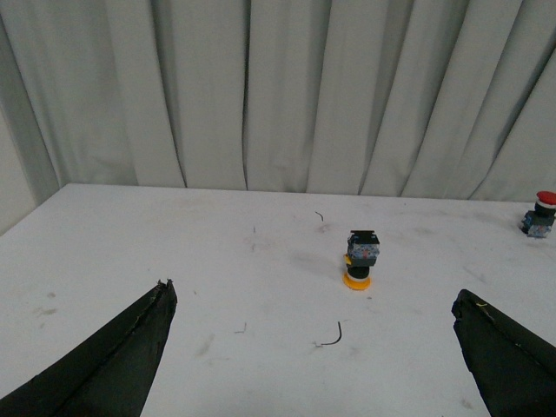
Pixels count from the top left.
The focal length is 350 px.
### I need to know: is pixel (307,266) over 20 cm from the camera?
yes

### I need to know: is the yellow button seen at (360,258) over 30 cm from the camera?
yes

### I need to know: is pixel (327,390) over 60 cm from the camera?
no

